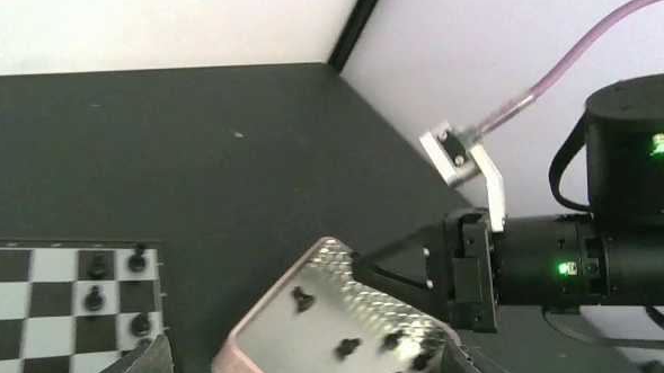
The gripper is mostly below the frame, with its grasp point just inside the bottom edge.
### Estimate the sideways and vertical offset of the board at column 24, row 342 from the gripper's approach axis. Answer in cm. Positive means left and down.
[+20.3, +14.4]

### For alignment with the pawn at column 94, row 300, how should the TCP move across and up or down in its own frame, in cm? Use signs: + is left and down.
[+16.6, +13.4]

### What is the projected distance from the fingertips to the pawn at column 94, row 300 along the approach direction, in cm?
20.3

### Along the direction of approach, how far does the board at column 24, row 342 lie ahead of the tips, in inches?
6.6

